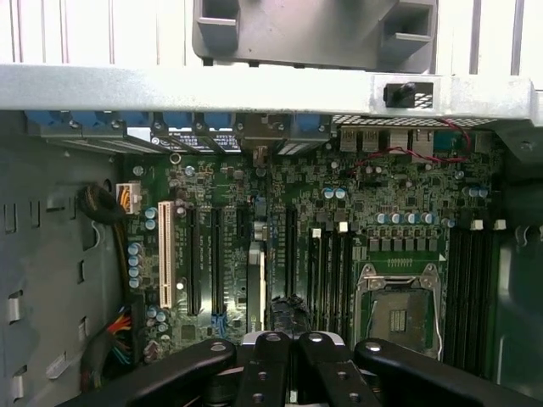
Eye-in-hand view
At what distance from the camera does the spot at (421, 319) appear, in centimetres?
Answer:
29.2 centimetres
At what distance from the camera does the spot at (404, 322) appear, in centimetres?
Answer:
29.2 centimetres
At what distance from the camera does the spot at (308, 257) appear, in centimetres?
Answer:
28.3 centimetres
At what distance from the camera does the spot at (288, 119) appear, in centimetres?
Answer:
16.7 centimetres
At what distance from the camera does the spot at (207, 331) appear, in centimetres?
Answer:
28.3 centimetres
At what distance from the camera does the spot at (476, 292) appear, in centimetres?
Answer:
29.0 centimetres
